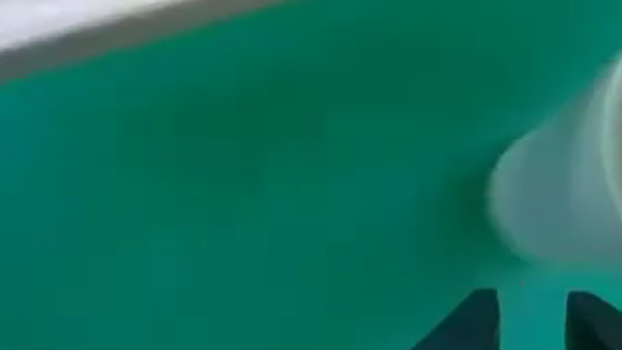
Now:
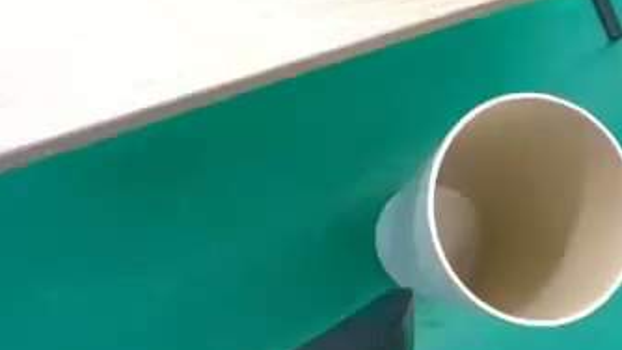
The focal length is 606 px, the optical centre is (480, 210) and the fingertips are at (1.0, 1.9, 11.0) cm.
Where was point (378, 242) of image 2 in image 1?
[499, 203]
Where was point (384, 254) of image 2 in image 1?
[510, 217]
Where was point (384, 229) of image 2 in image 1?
[508, 184]
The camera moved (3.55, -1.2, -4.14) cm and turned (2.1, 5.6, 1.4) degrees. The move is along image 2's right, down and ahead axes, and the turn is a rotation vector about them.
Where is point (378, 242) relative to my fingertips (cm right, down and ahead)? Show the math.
Same point in image 1: (499, 203)
Lens distortion: small
Corrected for the turn = (499, 203) rotated by (-2.1, -5.6, -1.4) degrees = (440, 225)
Parallax in x = 440 - 378 = 62 px
Pixels from centre = 440 - 480 = -40 px
Depth = (focal length · move right - pixels from centre · move ahead) / parallax = (606 · 3.55 - (-40) · (-4.14)) / 62 = (2151.3 - 165.6) / 62 = 1985.7 / 62 = 32.0 cm
Right of the camera = (x - centre x) · depth / focal length = (378 - 480) · 32.0 / 606 = -5.4 cm
Down from the camera = (y - centre y) · depth / focal length = (242 - 210) · 32.0 / 606 = 1.7 cm
From the fingertips = (right, down, depth) - fingertips = (-5.4, 1.7, 32.0) - (1.0, 1.9, 11.0) = (-6.4, -0.2, 21.0) cm
Between the fingers? no
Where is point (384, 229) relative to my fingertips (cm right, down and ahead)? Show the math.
Same point in image 1: (508, 184)
Lens distortion: small
Corrected for the turn = (508, 184) rotated by (-2.1, -5.6, -1.4) degrees = (448, 206)
Parallax in x = 448 - 384 = 64 px
Pixels from centre = 448 - 480 = -32 px
Depth = (focal length · move right - pixels from centre · move ahead) / parallax = (606 · 3.55 - (-32) · (-4.14)) / 64 = (2151.3 - 132.48) / 64 = 2018.82 / 64 = 31.5 cm
Right of the camera = (x - centre x) · depth / focal length = (384 - 480) · 31.5 / 606 = -5.0 cm
Down from the camera = (y - centre y) · depth / focal length = (229 - 210) · 31.5 / 606 = 1.0 cm
From the fingertips = (right, down, depth) - fingertips = (-5.0, 1.0, 31.5) - (1.0, 1.9, 11.0) = (-6.0, -0.9, 20.5) cm
Between the fingers? no
